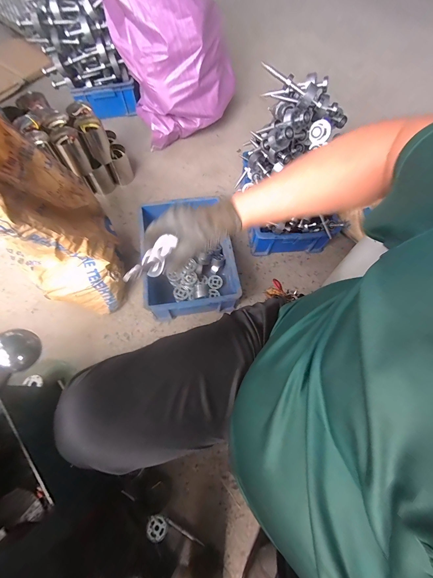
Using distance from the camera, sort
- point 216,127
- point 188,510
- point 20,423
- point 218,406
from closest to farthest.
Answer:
1. point 218,406
2. point 20,423
3. point 188,510
4. point 216,127

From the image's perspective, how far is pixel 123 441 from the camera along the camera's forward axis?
1.066 feet

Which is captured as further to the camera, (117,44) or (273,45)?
(273,45)

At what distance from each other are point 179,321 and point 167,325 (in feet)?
0.139

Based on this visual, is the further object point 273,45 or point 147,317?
point 273,45

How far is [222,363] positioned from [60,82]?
1392 mm

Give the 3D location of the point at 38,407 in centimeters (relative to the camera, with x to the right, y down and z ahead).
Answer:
(-42.3, 28.2, 59.5)

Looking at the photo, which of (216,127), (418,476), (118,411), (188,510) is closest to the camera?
(418,476)

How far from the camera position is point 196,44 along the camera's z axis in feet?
2.936

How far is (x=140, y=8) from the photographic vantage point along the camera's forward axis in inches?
32.13

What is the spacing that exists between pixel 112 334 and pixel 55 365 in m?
0.193

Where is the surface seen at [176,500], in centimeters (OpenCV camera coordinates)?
(-10.6, 55.9, 66.4)

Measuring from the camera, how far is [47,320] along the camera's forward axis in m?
0.835

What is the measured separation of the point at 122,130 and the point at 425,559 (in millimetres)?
1571

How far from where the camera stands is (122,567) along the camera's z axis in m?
0.520

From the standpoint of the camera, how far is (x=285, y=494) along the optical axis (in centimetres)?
25.9

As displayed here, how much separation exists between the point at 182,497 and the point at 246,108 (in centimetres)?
163.5

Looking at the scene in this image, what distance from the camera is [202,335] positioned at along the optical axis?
482 millimetres

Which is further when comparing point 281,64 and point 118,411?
point 281,64

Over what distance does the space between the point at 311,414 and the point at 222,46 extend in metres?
1.453

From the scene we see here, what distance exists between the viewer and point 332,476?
0.770ft

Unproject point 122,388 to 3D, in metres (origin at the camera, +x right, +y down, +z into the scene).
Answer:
(-0.127, 0.134, 0.339)

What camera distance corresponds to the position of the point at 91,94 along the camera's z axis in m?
1.145
